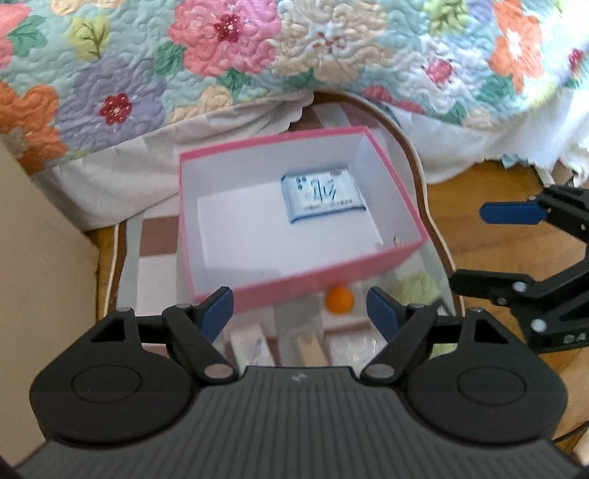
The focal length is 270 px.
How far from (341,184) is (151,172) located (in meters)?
0.31

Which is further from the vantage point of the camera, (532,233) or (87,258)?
(532,233)

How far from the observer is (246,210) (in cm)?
42.7

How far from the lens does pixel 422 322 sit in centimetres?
8.2

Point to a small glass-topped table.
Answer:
(416, 166)

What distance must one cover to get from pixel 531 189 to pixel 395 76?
593 millimetres

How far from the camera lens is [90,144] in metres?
0.28

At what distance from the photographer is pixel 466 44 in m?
0.24

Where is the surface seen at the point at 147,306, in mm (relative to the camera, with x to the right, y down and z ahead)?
(-211, 113, 337)

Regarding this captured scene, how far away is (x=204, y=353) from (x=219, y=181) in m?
0.37

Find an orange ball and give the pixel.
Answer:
[339, 299]

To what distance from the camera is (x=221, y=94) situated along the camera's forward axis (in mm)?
364

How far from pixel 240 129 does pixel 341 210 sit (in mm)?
216

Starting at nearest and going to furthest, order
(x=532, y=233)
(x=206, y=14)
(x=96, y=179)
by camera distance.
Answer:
(x=206, y=14) < (x=96, y=179) < (x=532, y=233)

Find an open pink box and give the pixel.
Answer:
(287, 291)

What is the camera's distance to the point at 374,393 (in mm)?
52

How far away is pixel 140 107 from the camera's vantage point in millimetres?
307

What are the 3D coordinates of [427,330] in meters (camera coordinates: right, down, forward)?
(0.042, 0.033, 0.077)

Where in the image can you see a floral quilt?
(228, 55)

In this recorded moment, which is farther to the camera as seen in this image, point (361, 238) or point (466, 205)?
point (466, 205)

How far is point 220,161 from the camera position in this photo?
0.37 m
